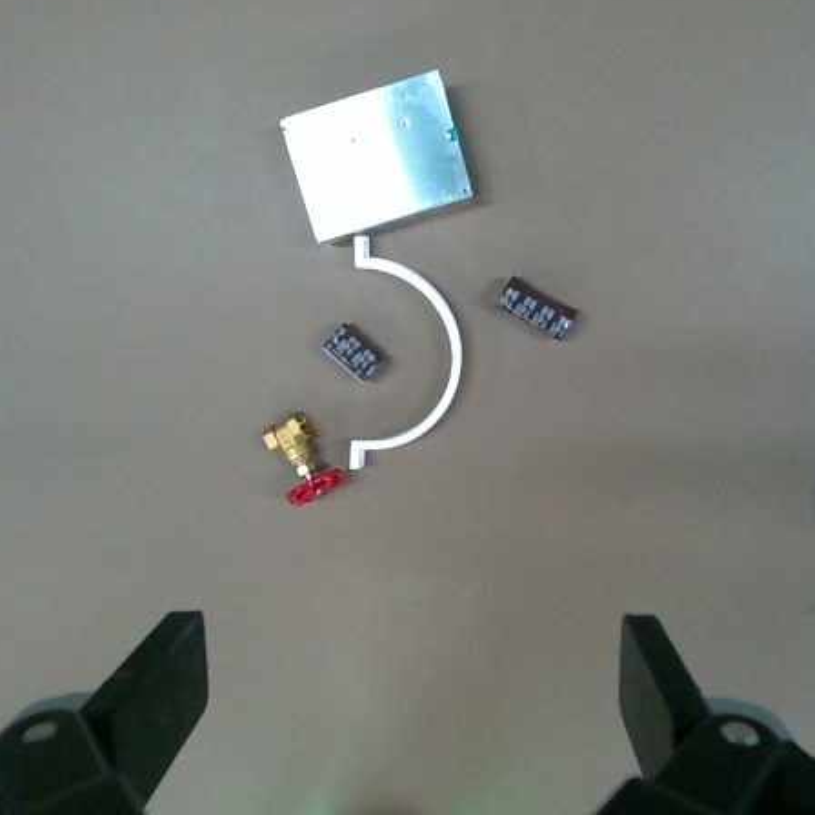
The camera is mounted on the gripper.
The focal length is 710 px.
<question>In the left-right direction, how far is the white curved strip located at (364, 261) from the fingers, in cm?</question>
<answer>6.6 cm to the left</answer>
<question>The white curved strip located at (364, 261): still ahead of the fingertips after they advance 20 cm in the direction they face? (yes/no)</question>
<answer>Yes</answer>
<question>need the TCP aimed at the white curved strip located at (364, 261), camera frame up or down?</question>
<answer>Up</answer>
